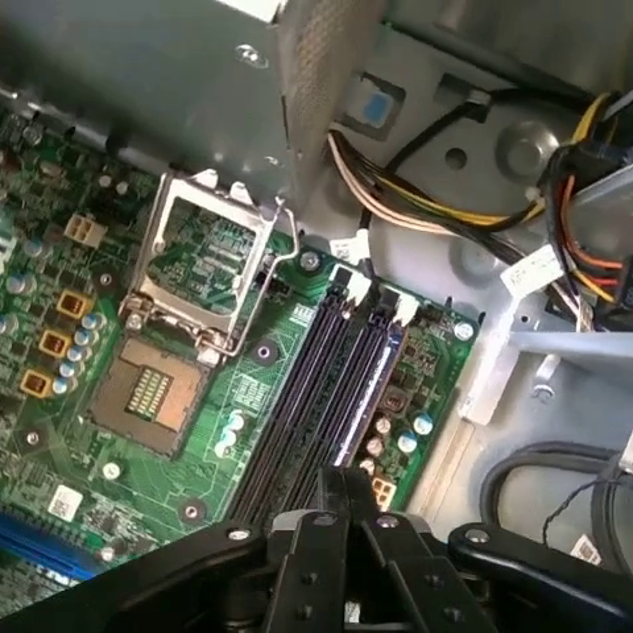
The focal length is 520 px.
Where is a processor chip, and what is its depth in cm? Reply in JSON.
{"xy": [150, 392], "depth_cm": 22.2}
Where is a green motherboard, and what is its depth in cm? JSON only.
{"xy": [86, 427], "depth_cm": 22.2}
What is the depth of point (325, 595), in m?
0.081
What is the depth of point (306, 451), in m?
0.216
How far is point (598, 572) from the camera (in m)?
0.092
